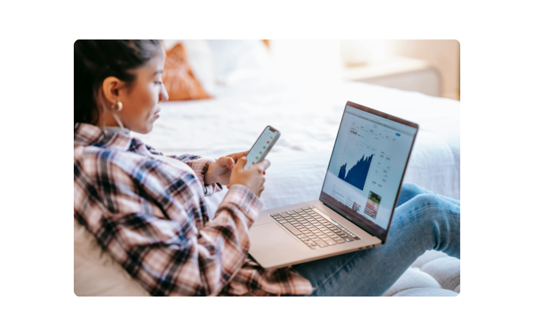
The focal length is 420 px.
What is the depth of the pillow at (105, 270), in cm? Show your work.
Edges: (74, 219), (149, 296)
True size ≈ 18.8 cm
Apparent size = √((149 − 74)² + (296 − 219)²) = 107 px
Distance from the camera = focal length × true size / apparent size = 420 × 18.8 / 107 = 73.8 cm
